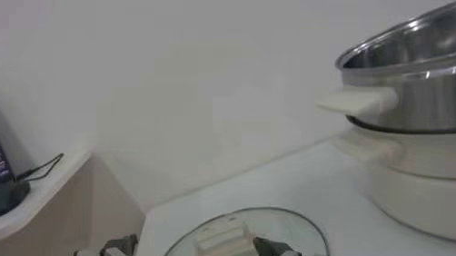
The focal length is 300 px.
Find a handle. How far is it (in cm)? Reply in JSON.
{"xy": [353, 101], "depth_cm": 32.0}
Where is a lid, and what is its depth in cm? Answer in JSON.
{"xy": [216, 247], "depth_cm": 44.4}
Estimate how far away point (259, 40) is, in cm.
63.6
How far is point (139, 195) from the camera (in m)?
0.770
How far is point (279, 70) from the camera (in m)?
0.657
